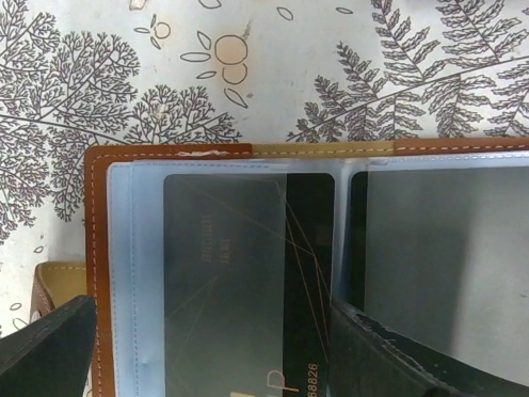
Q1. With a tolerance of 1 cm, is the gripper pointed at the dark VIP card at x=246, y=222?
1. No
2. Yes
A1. 1

